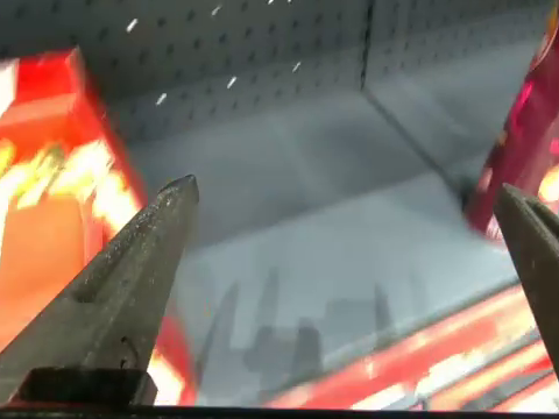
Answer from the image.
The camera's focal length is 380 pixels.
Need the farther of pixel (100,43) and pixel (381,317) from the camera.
Pixel (100,43)
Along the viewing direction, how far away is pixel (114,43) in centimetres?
34.9 centimeters
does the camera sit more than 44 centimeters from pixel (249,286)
No
